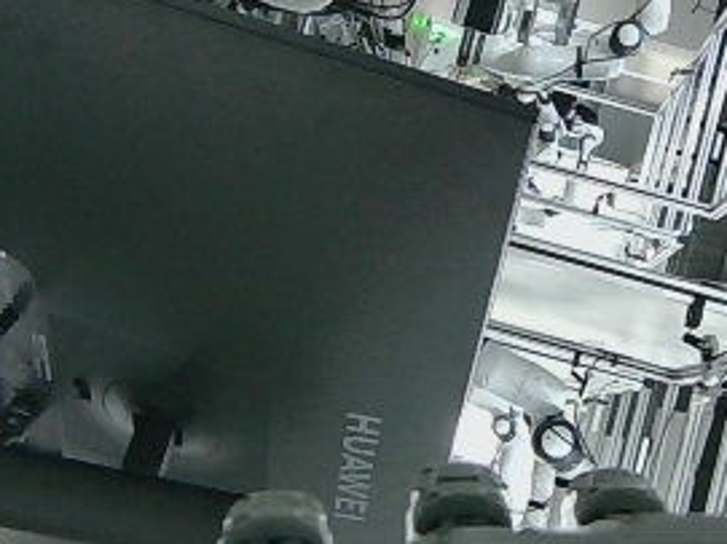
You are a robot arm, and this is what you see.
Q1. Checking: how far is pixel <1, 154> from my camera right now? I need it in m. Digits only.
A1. 0.599

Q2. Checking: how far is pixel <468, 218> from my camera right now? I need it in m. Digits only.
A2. 0.532

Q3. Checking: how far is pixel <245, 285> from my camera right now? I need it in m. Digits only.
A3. 0.605

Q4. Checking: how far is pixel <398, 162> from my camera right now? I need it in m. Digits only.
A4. 0.525

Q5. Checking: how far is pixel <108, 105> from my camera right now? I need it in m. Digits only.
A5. 0.557

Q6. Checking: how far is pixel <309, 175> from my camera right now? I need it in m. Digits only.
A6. 0.545

